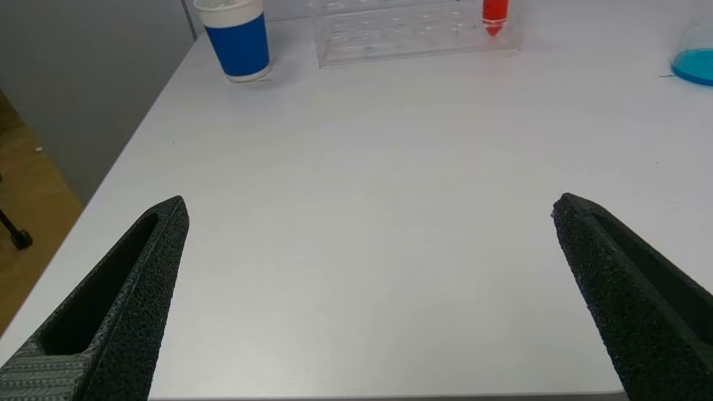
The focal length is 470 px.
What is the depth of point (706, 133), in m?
0.393
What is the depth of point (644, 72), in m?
0.478
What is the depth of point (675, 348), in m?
0.076
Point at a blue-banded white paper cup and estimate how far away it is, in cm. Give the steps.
Position in the image: (230, 5)
Edges: (209, 36), (266, 30)
Span in the image = √((266 - 209)² + (36 - 30)²) = 57 px
Actual span ≈ 6.6 cm
Distance = focal length × actual span / span in the image = 470 × 6.6 / 57 = 54.4 cm
